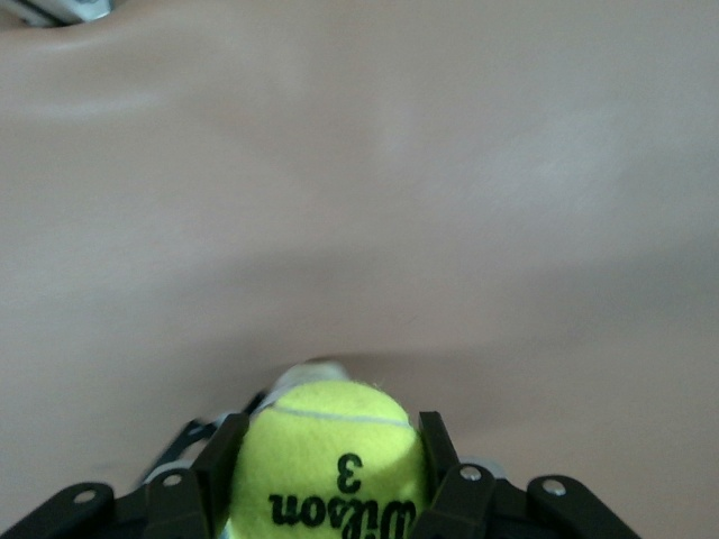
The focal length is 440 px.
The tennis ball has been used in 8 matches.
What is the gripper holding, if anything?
The gripper is holding a yellow-green tennis ball.
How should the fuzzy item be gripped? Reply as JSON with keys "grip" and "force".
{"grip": "from opposite sides, around the middle", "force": "moderate"}
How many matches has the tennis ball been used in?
8 matches
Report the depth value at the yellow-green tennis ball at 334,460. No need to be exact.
12 centimetres.
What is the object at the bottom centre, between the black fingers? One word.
Ball
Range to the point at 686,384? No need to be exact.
38 centimetres.
